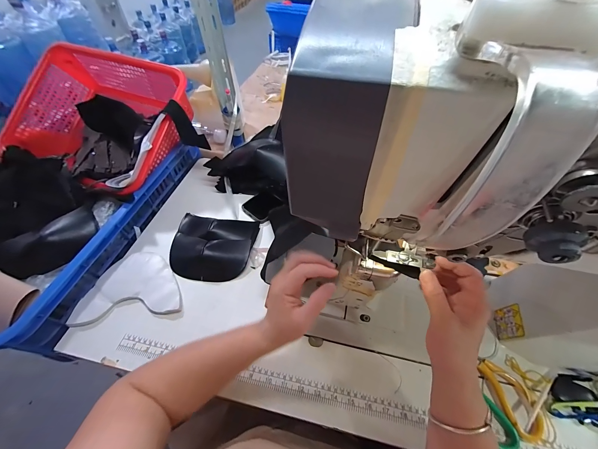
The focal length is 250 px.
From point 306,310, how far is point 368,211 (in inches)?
6.72

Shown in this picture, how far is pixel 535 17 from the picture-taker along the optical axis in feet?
0.283

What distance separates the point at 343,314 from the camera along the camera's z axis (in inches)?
17.58

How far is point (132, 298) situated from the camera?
46.0 centimetres

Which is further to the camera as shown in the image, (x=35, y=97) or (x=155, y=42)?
(x=155, y=42)

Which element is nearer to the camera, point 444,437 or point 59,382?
point 444,437

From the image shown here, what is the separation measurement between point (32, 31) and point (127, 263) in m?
1.772

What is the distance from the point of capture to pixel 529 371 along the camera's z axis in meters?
0.402

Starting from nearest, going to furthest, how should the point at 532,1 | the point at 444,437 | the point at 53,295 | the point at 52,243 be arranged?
the point at 532,1, the point at 444,437, the point at 53,295, the point at 52,243

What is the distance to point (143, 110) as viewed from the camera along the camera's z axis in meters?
0.756

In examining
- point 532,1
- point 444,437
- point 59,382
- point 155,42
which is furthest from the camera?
point 155,42

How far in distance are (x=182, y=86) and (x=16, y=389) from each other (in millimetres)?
1255

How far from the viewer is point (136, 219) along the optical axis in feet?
1.904

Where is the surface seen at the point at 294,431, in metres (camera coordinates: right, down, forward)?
(-0.008, 0.336, 0.413)

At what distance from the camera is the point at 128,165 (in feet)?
1.970

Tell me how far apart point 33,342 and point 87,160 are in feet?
1.258

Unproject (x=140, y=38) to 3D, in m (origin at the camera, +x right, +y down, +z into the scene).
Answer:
(-1.282, -1.507, 2.058)

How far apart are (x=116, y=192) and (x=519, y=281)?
0.776 meters

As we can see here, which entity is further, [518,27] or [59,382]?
[59,382]

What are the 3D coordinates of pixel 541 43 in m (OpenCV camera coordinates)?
(0.086, -0.064, 0.090)

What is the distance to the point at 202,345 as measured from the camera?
1.082ft

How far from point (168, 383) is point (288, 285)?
7.23 inches

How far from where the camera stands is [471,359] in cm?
26.7
